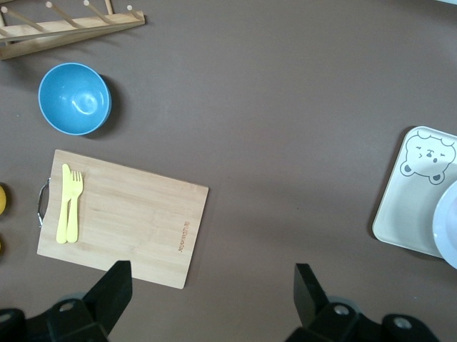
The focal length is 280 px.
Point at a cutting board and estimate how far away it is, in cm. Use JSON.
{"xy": [140, 216], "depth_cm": 59.3}
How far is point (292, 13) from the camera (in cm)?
56.1
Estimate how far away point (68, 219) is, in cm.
58.4
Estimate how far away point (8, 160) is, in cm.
58.5
